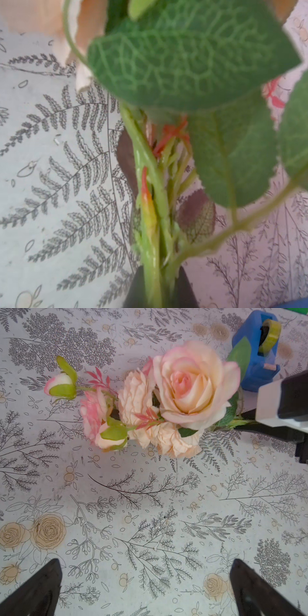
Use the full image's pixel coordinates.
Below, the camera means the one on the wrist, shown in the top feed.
<question>the depth at the surface at (26,116)?
A. 6.8 centimetres
B. 2.6 centimetres
C. 11.0 centimetres
D. 4.2 centimetres</question>
<answer>C</answer>
<question>quick check: the surface at (84,134) or the surface at (142,306) closer to cam?
A. the surface at (142,306)
B. the surface at (84,134)</question>
<answer>A</answer>
<question>Depth of the surface at (66,222) from the viewer?
A. 6.0 centimetres
B. 10.9 centimetres</question>
<answer>B</answer>
<question>How far does the camera sit from the surface at (97,287)?
A. 10.9 centimetres
B. 41.9 centimetres
C. 21.4 centimetres
D. 5.6 centimetres</question>
<answer>A</answer>
<question>Estimate how far from the lens the surface at (18,132) is.
A. 10.8 centimetres
B. 20.9 centimetres</question>
<answer>A</answer>
<question>For this image, determine the depth of the surface at (118,301).
A. 11.1 centimetres
B. 6.1 centimetres
C. 3.3 centimetres</question>
<answer>A</answer>
